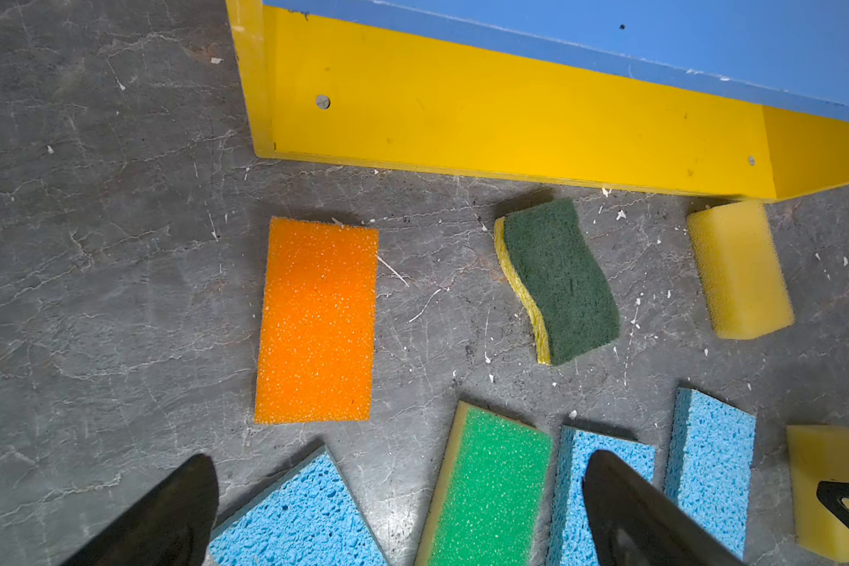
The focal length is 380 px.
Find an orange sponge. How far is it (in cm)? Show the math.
Pixel: (314, 384)
Opposite edges: (263, 320), (373, 328)
Size in pixels = sqrt((373 - 263)^2 + (328 - 320)^2) = 110 px
Physical size: about 6.7 cm
Distance = focal length * physical size / size in pixels = 380 * 6.7 / 110 = 23.1 cm
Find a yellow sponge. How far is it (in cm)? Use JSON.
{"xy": [742, 281], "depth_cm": 33.2}
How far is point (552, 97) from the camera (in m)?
0.319
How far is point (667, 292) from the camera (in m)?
0.340
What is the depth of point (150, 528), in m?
0.072
